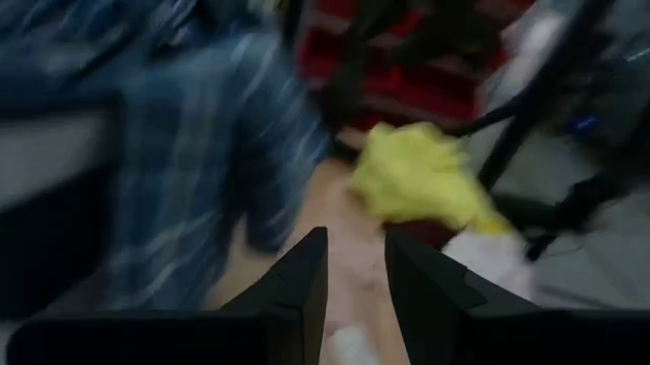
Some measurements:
Judging by eye, the point at (626, 157) is 65 cm from the camera.
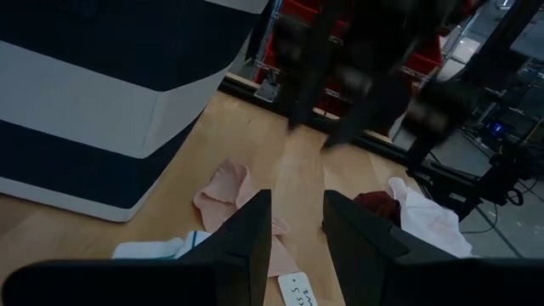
Judging by eye, the point at (26, 31) is 17 cm from the camera.
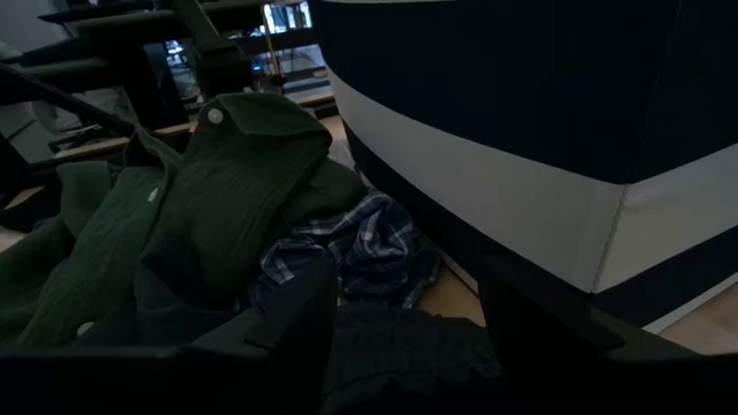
Judging by eye, the point at (539, 43) is 13 cm from the camera.
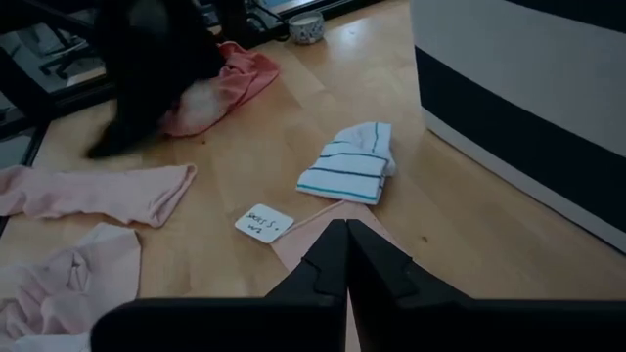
Judging by eye, the point at (264, 157) is 36 cm from the camera.
